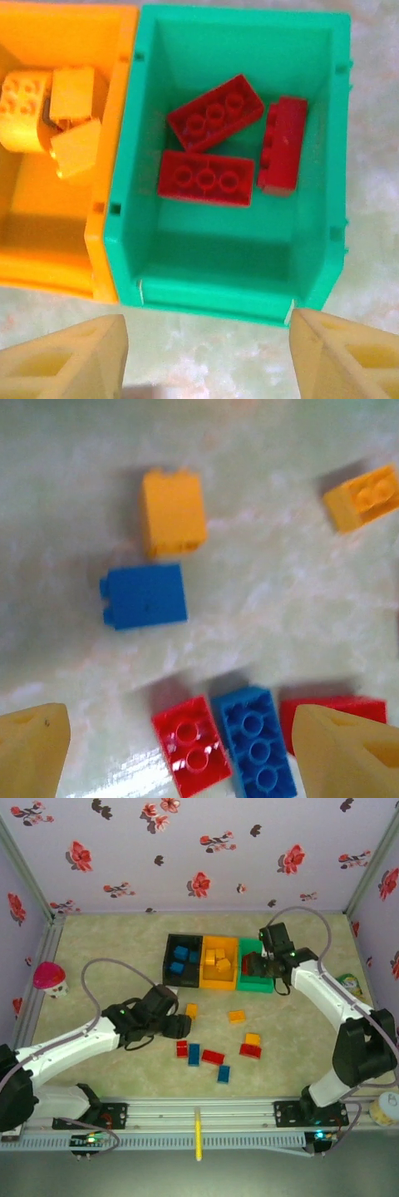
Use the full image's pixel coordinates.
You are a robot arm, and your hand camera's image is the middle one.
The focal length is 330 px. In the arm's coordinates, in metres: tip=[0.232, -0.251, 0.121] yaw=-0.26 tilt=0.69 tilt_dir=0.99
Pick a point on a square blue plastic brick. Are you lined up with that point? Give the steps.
Square blue plastic brick: pixel (145, 596)
Where the gripper would land if lowered vertically: (138, 670)
Gap right in the image ≈ -0.001 m
Gap up in the image ≈ 0.040 m
Image right, in the arm's axes = (cos(yaw), sin(yaw)) = (cos(-0.26), sin(-0.26)) = (0.966, -0.257)
Image up, in the arm's axes = (-sin(yaw), cos(yaw)) = (0.257, 0.966)
Move = gap right · image right + gap up · image up = -0.001 · (0.966, -0.257) + 0.040 · (0.257, 0.966) = (0.009, 0.039) m
Target = tip + move = (0.232, -0.251) + (0.009, 0.039) = (0.241, -0.212) m
Length of the move = √(0.009² + 0.039²) = 0.040 m
Lined up (within 0.02 m)? 0.040 ≥ 0.02, so no
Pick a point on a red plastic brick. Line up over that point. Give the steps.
Red plastic brick: pixel (191, 744)
Where the gripper would land if lowered vertically: (138, 670)
Gap right in the image ≈ 0.028 m
Gap up in the image ≈ -0.039 m
Image right, in the arm's axes = (cos(yaw), sin(yaw)) = (cos(-0.26), sin(-0.26)) = (0.966, -0.257)
Image up, in the arm's axes = (-sin(yaw), cos(yaw)) = (0.257, 0.966)
Move = gap right · image right + gap up · image up = 0.028 · (0.966, -0.257) + (-0.039) · (0.257, 0.966) = (0.017, -0.045) m
Target = tip + move = (0.232, -0.251) + (0.017, -0.045) = (0.249, -0.296) m
Length of the move = √(0.017² + (-0.045)²) = 0.048 m
Lined up before the move (within 0.02 m)? 0.048 ≥ 0.02, so no
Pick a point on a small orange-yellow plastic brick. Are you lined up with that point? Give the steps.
Small orange-yellow plastic brick: pixel (173, 511)
Where the gripper would land if lowered vertically: (138, 670)
Gap right in the image ≈ 0.013 m
Gap up in the image ≈ 0.087 m
Image right, in the arm's axes = (cos(yaw), sin(yaw)) = (cos(-0.26), sin(-0.26)) = (0.966, -0.257)
Image up, in the arm's axes = (-sin(yaw), cos(yaw)) = (0.257, 0.966)
Move = gap right · image right + gap up · image up = 0.013 · (0.966, -0.257) + 0.087 · (0.257, 0.966) = (0.035, 0.081) m
Target = tip + move = (0.232, -0.251) + (0.035, 0.081) = (0.267, -0.170) m
Length of the move = √(0.035² + 0.081²) = 0.088 m
Lined up (within 0.02 m)? 0.088 ≥ 0.02, so no
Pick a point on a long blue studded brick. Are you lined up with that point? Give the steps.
Long blue studded brick: pixel (256, 739)
Where the gripper would land if lowered vertically: (138, 670)
Gap right in the image ≈ 0.066 m
Gap up in the image ≈ -0.037 m
Image right, in the arm's axes = (cos(yaw), sin(yaw)) = (cos(-0.26), sin(-0.26)) = (0.966, -0.257)
Image up, in the arm's axes = (-sin(yaw), cos(yaw)) = (0.257, 0.966)
Move = gap right · image right + gap up · image up = 0.066 · (0.966, -0.257) + (-0.037) · (0.257, 0.966) = (0.054, -0.053) m
Target = tip + move = (0.232, -0.251) + (0.054, -0.053) = (0.286, -0.304) m
Length of the move = √(0.054² + (-0.053)²) = 0.076 m
Lined up (within 0.02 m)? 0.076 ≥ 0.02, so no
